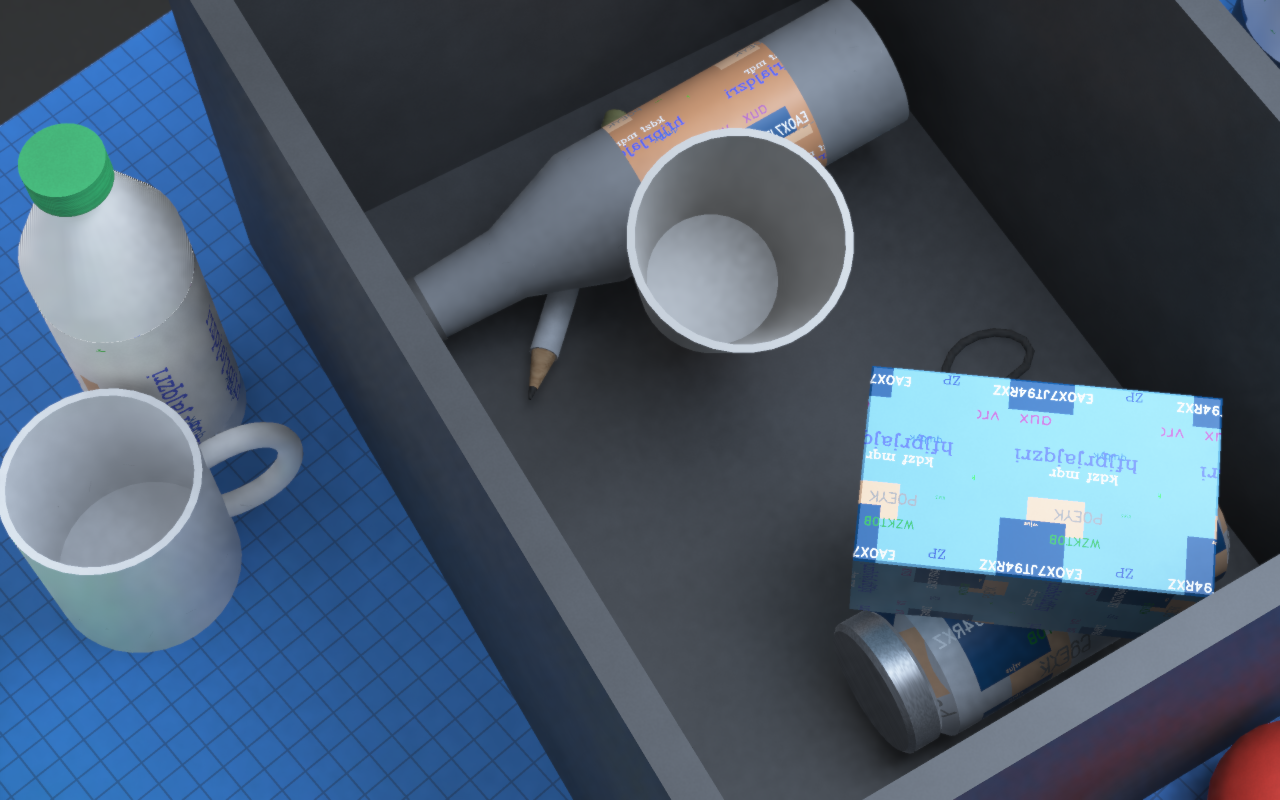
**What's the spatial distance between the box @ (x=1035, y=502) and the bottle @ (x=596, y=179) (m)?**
0.240 metres

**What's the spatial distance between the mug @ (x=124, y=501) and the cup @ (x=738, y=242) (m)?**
0.274 metres

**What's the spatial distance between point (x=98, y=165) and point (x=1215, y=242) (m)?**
0.397 metres

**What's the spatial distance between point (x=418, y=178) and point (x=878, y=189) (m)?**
0.204 metres

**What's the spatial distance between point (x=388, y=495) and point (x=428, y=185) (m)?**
0.149 metres

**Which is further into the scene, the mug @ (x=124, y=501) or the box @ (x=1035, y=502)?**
the mug

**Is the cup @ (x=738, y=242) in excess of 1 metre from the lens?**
nope

